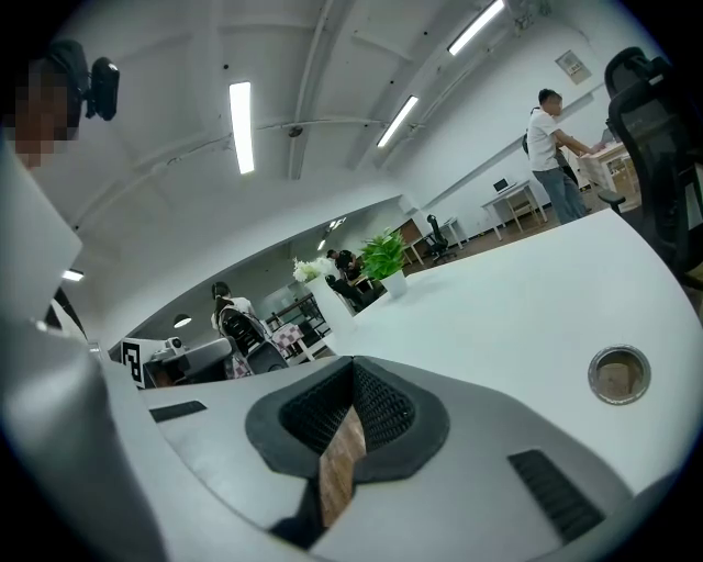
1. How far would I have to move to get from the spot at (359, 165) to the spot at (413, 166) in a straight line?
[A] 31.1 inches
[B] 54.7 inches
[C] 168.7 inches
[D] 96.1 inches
B
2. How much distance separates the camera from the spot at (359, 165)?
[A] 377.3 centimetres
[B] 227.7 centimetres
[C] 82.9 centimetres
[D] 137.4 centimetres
A
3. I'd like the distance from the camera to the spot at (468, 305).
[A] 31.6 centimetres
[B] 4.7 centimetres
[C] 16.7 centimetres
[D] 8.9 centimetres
A
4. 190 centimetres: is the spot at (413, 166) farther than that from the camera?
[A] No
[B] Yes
B
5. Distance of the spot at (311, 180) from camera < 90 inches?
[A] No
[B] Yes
A
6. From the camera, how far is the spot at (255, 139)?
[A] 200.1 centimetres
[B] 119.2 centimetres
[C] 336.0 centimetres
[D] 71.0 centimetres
A
